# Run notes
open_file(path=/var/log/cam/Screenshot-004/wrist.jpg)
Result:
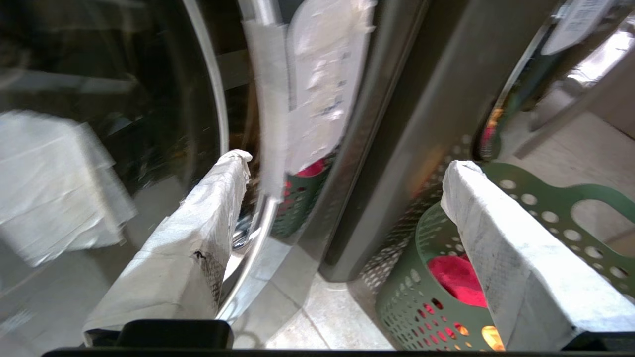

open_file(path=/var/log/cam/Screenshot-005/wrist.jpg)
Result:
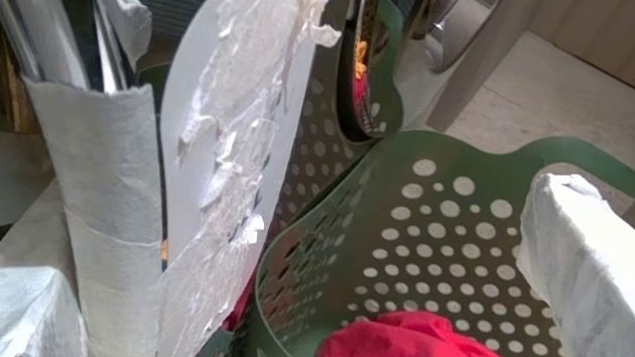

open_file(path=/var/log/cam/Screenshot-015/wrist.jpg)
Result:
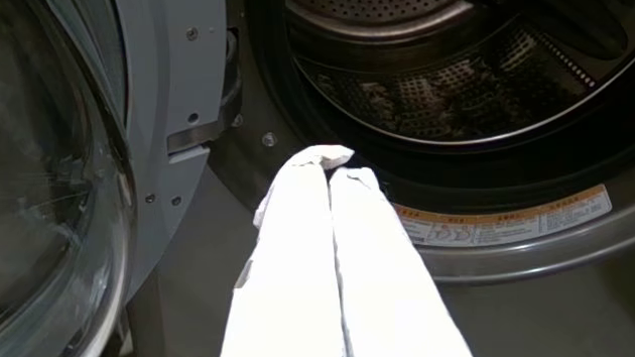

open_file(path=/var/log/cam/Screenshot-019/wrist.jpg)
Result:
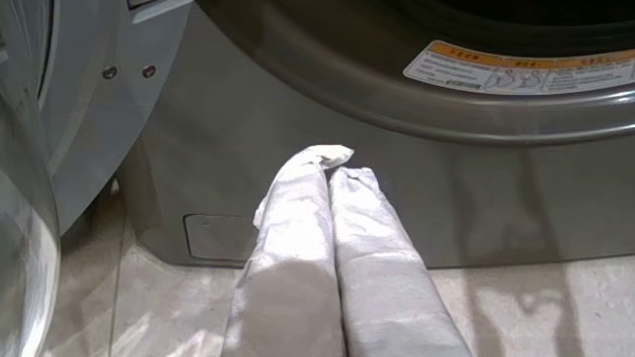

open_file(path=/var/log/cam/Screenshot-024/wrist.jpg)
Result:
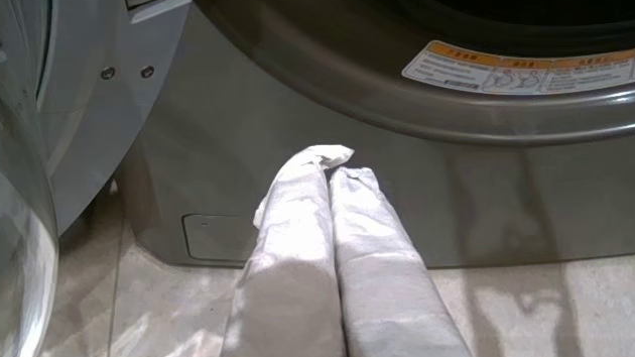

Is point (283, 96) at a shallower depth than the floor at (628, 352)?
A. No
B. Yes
B.
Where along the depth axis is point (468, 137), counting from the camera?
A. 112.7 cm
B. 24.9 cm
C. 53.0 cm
C.
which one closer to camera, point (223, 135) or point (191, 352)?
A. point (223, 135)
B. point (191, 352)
A.
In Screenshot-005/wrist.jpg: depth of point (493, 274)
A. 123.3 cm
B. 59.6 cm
B.
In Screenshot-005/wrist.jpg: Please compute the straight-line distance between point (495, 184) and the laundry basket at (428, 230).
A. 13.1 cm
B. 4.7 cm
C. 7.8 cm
C.
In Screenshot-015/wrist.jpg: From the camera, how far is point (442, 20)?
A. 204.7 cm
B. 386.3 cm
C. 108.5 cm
C.
